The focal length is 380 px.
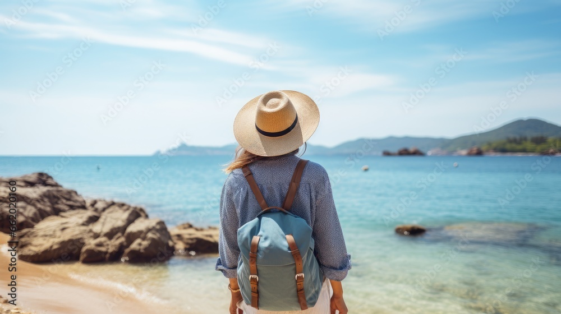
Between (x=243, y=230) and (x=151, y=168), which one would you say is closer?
(x=243, y=230)

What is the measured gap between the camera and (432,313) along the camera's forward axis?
5969 mm

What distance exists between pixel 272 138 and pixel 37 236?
24.8 ft

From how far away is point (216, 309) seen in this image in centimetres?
583

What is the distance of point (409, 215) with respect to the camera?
52.2 ft

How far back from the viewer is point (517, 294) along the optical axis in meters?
6.88

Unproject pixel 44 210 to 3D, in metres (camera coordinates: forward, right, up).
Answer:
(8.97, -5.64, -1.28)

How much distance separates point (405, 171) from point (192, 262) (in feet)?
146

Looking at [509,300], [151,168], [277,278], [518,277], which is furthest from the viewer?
[151,168]

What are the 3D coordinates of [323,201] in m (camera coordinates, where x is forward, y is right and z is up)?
(2.03, 0.23, -0.24)

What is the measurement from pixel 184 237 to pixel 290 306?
745 centimetres

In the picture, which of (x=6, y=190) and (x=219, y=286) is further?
(x=6, y=190)

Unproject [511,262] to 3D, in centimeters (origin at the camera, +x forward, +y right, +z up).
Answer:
(882, 542, -248)

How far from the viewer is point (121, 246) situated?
779cm

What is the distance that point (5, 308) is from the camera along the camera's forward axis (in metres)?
4.39

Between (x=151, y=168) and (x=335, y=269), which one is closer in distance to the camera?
(x=335, y=269)

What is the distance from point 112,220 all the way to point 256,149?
742cm

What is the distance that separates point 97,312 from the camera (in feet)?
16.9

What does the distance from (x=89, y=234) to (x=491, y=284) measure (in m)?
8.25

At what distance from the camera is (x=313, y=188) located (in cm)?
200

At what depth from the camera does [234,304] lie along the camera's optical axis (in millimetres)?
2342

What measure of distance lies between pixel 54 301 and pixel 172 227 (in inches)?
299

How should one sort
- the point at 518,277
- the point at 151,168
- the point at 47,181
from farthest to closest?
the point at 151,168, the point at 47,181, the point at 518,277
